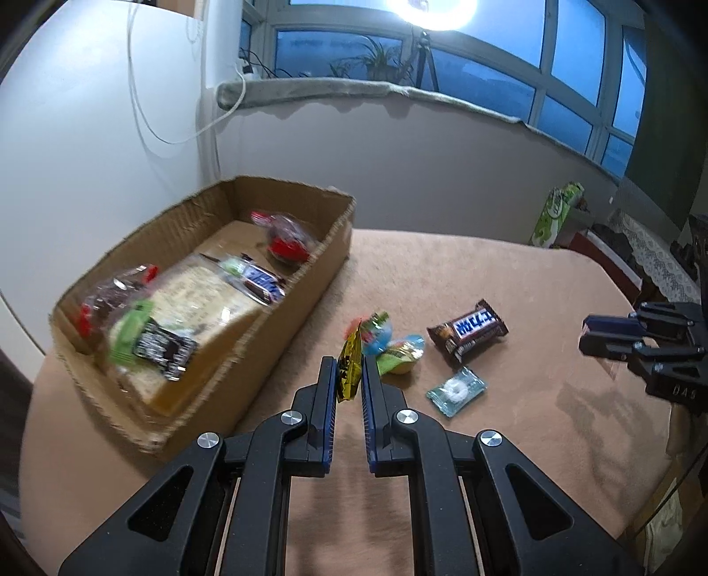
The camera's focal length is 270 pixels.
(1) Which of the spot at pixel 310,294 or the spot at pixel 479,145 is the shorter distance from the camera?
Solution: The spot at pixel 310,294.
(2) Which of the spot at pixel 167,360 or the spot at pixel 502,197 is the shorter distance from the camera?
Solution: The spot at pixel 167,360.
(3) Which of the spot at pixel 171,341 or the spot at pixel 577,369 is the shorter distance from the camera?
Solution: The spot at pixel 171,341.
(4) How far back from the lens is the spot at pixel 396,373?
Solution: 18.5 cm.
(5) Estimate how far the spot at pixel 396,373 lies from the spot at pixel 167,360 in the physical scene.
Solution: 14.9 cm.
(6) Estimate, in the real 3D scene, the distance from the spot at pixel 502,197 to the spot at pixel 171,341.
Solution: 91.7 cm.
